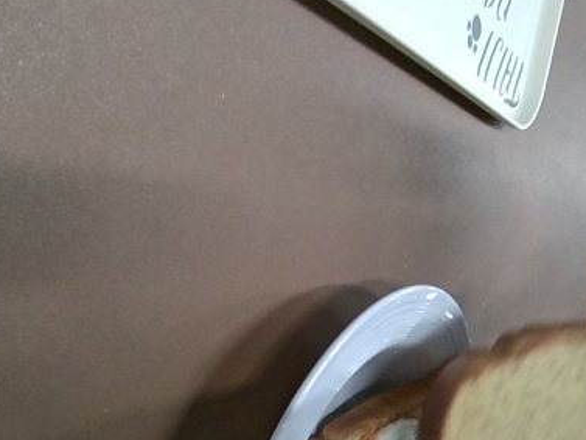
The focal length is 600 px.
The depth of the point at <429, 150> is 13 inches.
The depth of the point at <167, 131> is 7 inches.
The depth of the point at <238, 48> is 8 inches.
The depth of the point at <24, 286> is 6 inches.
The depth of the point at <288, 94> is 9 inches.
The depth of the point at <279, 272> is 10 inches.
